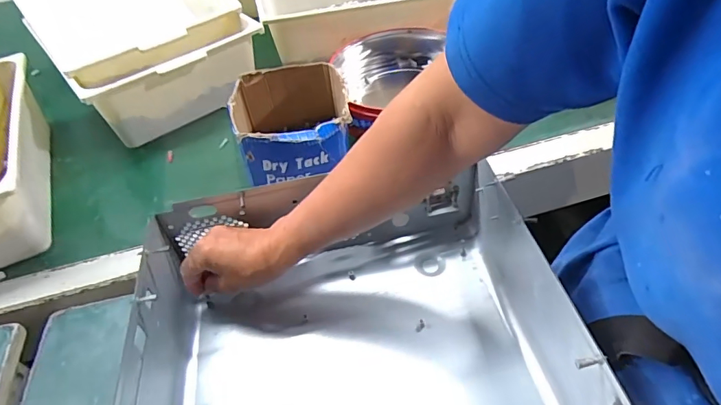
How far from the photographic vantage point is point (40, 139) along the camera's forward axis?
0.709 metres

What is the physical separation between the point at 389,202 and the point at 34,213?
1.468 ft

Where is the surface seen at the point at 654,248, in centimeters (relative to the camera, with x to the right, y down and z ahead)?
(14.0, 2.2, 21.8)

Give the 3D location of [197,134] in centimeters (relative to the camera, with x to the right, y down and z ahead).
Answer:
(-25.9, -10.8, 72.5)

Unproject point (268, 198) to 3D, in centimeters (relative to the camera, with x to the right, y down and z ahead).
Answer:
(-9.1, -0.4, 45.2)

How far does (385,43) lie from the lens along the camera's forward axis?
846 millimetres

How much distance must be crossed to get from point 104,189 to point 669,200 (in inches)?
26.47

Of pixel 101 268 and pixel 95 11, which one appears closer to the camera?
pixel 101 268

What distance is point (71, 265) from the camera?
21.32 inches

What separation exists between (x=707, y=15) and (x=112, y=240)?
60.8cm

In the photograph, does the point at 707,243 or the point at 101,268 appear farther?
the point at 101,268

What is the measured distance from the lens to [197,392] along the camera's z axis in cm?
41.7

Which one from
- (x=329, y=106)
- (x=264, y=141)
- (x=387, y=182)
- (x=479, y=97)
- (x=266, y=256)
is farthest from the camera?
(x=329, y=106)

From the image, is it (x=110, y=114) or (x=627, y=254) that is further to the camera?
(x=110, y=114)

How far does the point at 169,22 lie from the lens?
2.965ft

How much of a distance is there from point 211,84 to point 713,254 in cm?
68.8

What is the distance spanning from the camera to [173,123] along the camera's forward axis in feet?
2.358

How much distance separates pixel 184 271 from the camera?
0.434m

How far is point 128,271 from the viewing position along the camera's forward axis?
0.529 metres

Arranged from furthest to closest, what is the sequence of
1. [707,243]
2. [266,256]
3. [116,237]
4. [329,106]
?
[329,106]
[116,237]
[266,256]
[707,243]

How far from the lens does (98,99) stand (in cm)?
62.2

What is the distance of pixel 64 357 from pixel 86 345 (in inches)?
0.88

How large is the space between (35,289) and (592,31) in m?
0.594
